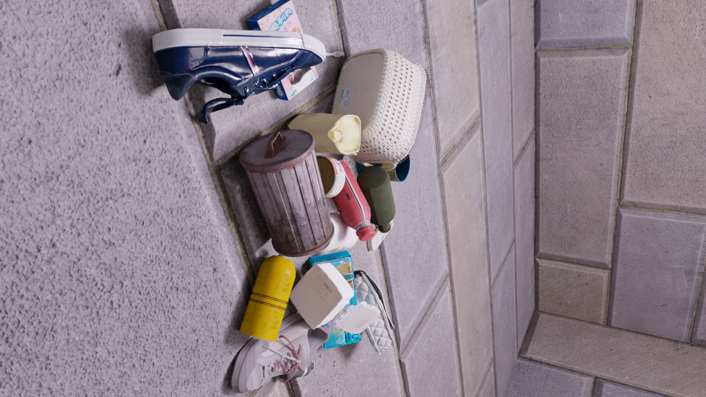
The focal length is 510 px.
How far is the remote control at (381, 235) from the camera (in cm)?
134.7
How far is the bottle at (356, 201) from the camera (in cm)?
105.6
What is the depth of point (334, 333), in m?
1.103
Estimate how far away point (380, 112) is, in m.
1.023
